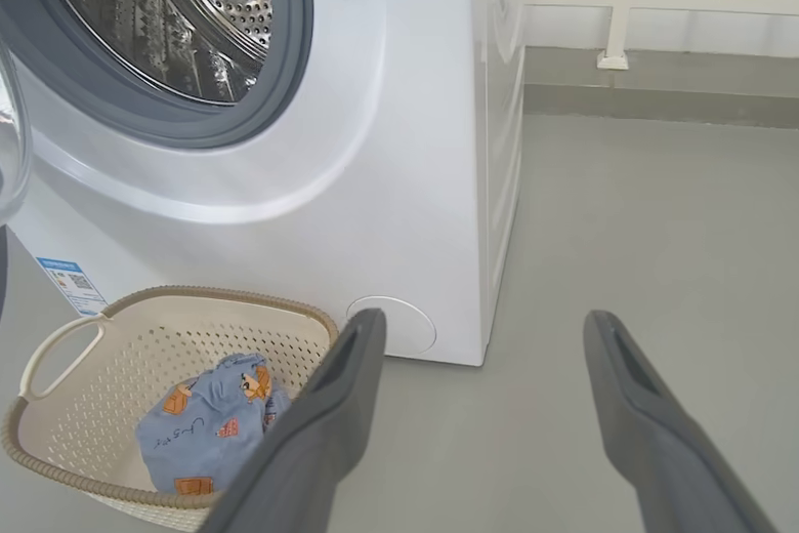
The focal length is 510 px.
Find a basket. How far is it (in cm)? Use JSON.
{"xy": [172, 328], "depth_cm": 60.9}
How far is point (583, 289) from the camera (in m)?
0.76
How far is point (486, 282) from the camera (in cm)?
56.9
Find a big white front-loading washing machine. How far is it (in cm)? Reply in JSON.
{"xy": [319, 54], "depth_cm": 41.1}
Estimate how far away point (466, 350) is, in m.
0.61
